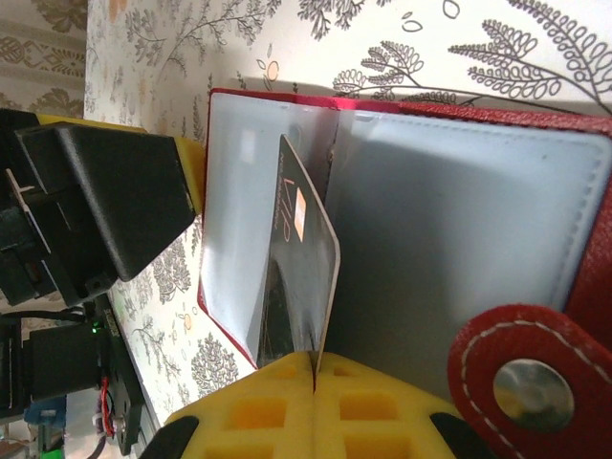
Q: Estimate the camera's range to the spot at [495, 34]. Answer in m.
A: 0.075
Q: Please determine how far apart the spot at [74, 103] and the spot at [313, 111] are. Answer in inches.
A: 22.1
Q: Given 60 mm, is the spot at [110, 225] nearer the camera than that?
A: nope
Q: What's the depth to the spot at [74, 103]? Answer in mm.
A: 533
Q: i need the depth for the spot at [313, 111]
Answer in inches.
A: 4.3
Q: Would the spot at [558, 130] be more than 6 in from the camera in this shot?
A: nope
